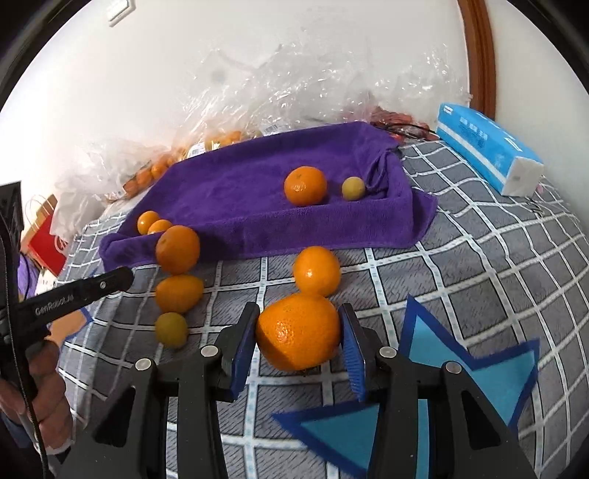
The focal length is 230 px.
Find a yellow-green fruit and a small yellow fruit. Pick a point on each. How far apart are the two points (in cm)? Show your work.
Yellow-green fruit: at (170, 325), depth ≈ 13.6 cm
Small yellow fruit: at (352, 188), depth ≈ 20.0 cm
Difference across the image ≈ 17.8 cm
Depth difference = 20.0 − 13.6 = 6.4 cm
Straight-line distance = √(difference across the image² + depth difference²) = √(17.8² + 6.4²) = 18.9 cm
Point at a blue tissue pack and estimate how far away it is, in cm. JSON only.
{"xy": [467, 135], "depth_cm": 19.8}
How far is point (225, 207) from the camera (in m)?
0.253
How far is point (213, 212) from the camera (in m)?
0.251
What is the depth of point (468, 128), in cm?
19.2
